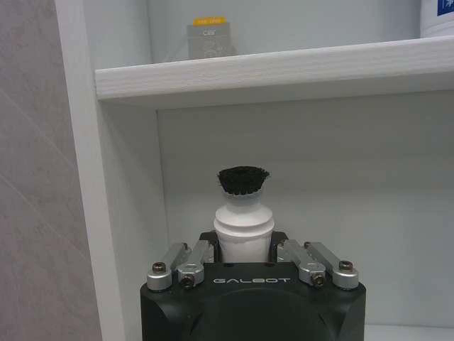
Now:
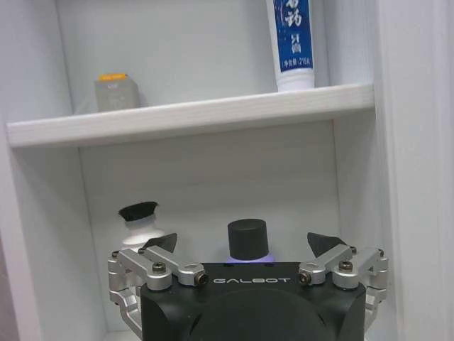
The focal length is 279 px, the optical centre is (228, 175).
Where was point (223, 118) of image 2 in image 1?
[379, 70]
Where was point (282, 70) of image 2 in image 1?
[441, 13]
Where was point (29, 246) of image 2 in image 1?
[113, 219]
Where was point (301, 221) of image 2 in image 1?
[419, 215]
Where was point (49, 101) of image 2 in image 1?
[133, 50]
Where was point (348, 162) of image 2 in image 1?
out of view
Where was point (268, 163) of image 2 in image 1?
[384, 140]
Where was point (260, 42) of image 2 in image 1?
out of view
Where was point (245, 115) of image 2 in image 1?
[413, 66]
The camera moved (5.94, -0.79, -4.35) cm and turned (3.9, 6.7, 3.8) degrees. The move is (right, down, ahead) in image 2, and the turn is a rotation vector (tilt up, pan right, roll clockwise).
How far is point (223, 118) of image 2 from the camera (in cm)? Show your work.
Match in image 1: (379, 70)
Lens distortion: small
With the camera's turn undone = (379, 70) rotated by (-3.9, -6.7, -3.8) degrees = (330, 88)
Disparity in x = 330 - 223 = 107 px
Pixels from centre = 330 - 228 = 102 px
Depth = (focal length * move right - pixels from centre * move ahead) / disparity = (279 * 5.94 - 102 * (-4.35)) / 107 = (1657.26 - (-443.7)) / 107 = 2100.96 / 107 = 19.6 cm
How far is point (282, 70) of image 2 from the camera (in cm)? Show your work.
Match in image 1: (441, 13)
Lens distortion: small
With the camera's turn undone = (441, 13) rotated by (-3.9, -6.7, -3.8) degrees = (378, 37)
Disparity in x = 378 - 282 = 96 px
Pixels from centre = 378 - 228 = 150 px
Depth = (focal length * move right - pixels from centre * move ahead) / disparity = (279 * 5.94 - 150 * (-4.35)) / 96 = (1657.26 - (-652.5)) / 96 = 2309.76 / 96 = 24.1 cm
